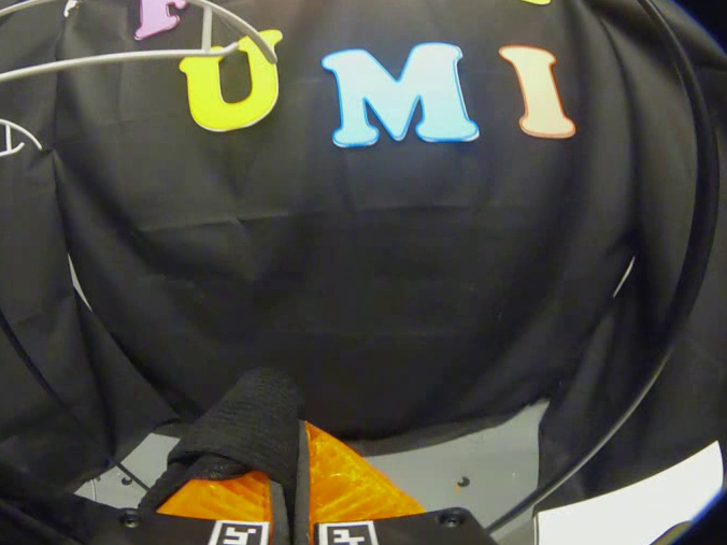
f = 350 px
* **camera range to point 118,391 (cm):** 96.0
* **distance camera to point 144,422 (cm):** 105.9
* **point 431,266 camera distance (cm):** 84.1
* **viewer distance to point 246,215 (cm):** 81.4
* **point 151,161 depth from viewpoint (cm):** 76.8
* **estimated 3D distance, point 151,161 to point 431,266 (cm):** 81.4
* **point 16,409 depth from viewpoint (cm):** 57.7
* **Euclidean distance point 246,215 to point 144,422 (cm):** 106.8
